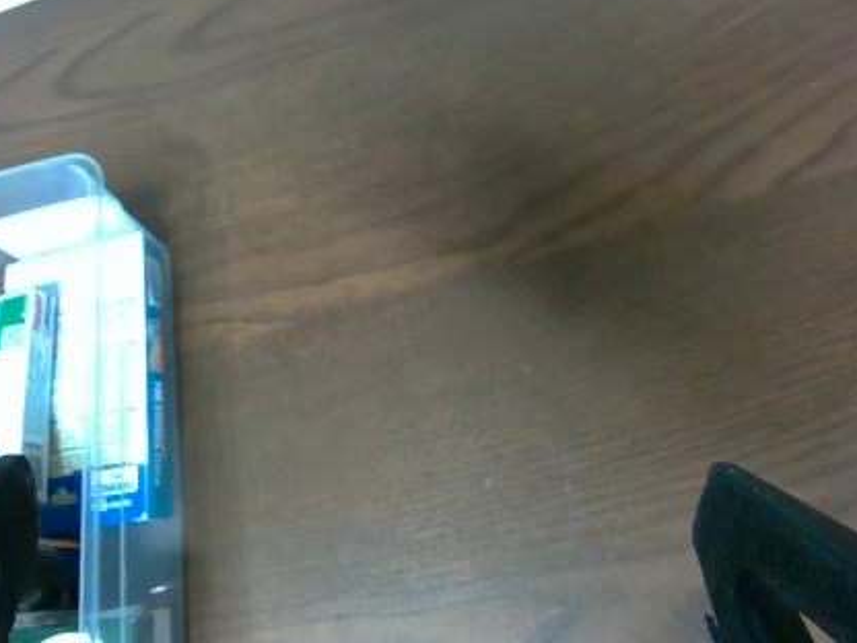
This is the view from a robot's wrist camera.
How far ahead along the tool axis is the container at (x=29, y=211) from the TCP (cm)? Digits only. 29.8
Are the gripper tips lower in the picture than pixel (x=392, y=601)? nope
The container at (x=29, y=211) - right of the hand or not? nope
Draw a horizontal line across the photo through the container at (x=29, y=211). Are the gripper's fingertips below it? yep
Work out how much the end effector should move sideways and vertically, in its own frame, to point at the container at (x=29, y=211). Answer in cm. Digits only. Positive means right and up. [-20.0, -6.1]
